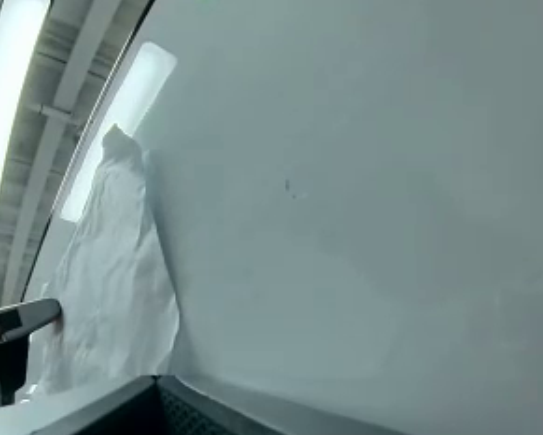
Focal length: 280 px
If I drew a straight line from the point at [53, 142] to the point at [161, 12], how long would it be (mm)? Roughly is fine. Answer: 1440 millimeters.
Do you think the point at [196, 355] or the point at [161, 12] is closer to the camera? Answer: The point at [196, 355].
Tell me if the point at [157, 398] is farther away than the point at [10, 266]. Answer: No.
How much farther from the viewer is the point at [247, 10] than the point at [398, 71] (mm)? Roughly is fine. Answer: 61 millimeters.
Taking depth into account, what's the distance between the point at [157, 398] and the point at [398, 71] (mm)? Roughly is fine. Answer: 135 millimeters.
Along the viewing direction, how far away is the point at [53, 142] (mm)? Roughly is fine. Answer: 1214 millimeters.
